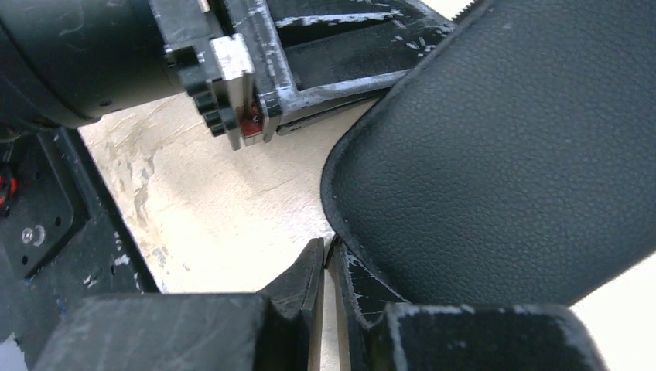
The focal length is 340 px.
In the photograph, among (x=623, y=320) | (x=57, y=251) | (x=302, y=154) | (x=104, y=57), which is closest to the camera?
(x=104, y=57)

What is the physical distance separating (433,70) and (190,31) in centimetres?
6.8

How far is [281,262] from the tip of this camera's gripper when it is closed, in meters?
0.030

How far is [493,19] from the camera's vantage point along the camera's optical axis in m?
0.097

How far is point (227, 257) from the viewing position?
0.176m

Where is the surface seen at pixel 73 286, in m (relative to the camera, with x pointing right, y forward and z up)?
(-0.168, 0.214, -0.062)

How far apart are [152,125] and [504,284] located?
205mm

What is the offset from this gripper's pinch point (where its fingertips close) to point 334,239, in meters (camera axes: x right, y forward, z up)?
(0.002, 0.004, 0.004)

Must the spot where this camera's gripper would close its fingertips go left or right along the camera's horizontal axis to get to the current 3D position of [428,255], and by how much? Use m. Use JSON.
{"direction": "right", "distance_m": 0.032}

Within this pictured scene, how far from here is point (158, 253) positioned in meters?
0.194

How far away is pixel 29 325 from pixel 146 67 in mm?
232

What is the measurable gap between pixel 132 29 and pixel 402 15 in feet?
0.274

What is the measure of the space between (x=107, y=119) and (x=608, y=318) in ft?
0.927

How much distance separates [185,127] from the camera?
19.4 centimetres

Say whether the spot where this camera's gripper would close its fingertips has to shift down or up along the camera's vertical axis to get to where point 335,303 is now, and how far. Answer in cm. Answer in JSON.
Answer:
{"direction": "down", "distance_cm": 2.5}

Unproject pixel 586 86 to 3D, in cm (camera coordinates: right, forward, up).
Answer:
(6.9, 9.0, 2.8)

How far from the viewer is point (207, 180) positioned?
18.5 centimetres

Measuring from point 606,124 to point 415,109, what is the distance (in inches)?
2.01

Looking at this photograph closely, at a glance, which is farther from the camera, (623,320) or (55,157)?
(55,157)

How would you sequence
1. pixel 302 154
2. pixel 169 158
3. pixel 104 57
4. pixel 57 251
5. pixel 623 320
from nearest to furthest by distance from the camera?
pixel 104 57
pixel 623 320
pixel 302 154
pixel 169 158
pixel 57 251

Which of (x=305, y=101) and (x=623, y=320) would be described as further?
(x=623, y=320)

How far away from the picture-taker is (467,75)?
98 millimetres

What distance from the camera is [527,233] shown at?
0.315 feet

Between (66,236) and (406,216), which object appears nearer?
(406,216)

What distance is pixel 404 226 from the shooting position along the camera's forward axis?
0.357 feet

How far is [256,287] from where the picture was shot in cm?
16.8

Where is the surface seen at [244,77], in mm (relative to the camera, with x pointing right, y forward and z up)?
(-20, 75, 25)
